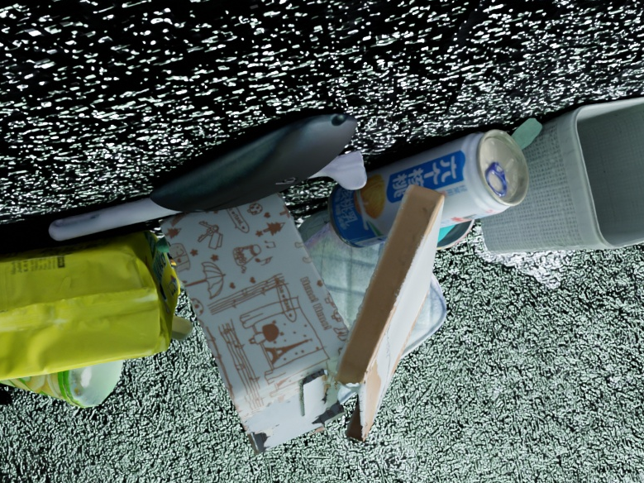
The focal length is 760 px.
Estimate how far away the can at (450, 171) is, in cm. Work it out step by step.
Endpoints: (331, 224), (526, 160)
Actual size ≈ 14.0 cm
Size in pixels = √((526 - 331)² + (224 - 160)²) = 205 px
Distance = focal length × actual size / size in pixels = 760 × 14.0 / 205 = 51.9 cm
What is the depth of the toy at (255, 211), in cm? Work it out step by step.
Endpoints: (156, 241), (285, 209)
Actual size ≈ 9.9 cm
Size in pixels = √((285 - 156)² + (241 - 209)²) = 133 px
Distance = focal length × actual size / size in pixels = 760 × 9.9 / 133 = 56.6 cm
